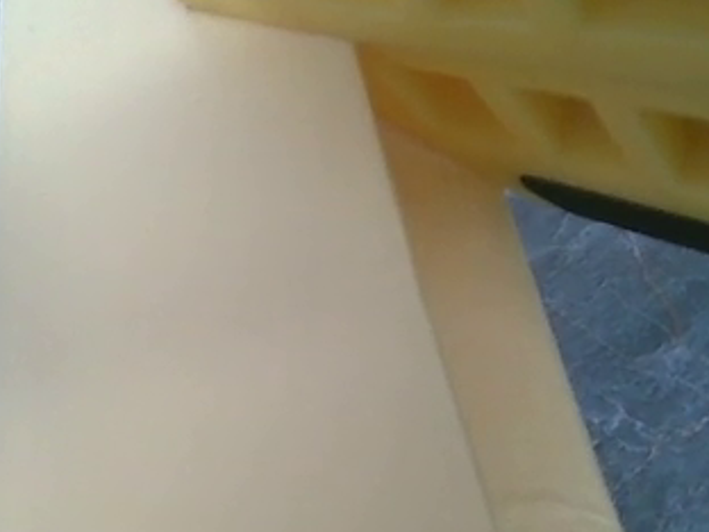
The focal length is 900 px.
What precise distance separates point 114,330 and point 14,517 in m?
0.020

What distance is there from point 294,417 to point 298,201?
21 mm

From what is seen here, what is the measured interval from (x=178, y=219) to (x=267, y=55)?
0.063 ft

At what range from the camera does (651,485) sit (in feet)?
0.567

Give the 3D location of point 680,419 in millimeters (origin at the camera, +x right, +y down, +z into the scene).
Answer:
(66, 31, 181)

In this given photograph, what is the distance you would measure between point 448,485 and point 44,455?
0.124 feet

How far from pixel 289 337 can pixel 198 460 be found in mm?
14

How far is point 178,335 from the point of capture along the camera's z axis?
3.28 inches

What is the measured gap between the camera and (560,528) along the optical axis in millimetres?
91

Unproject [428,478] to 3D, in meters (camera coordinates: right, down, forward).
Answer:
(0.006, 0.018, 0.077)

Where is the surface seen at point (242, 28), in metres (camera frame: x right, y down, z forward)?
(-0.012, -0.025, 0.095)

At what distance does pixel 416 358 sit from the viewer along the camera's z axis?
0.262ft

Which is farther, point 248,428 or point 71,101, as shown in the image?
point 71,101

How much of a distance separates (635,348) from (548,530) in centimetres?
10.8

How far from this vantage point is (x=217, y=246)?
0.086 meters

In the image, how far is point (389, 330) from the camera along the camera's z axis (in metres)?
0.081

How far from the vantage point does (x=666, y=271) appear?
0.662 ft

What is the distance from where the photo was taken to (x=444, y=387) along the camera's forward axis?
0.079 metres

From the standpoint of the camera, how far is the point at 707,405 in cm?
18.2
